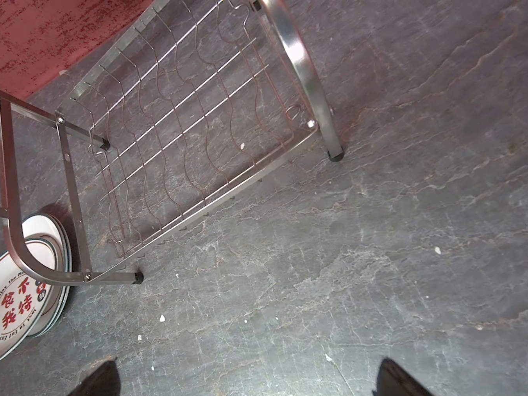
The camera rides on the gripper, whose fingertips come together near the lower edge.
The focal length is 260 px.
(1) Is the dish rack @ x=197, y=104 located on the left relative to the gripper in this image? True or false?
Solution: True.
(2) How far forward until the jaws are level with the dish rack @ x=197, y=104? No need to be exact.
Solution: Approx. 35 centimetres.
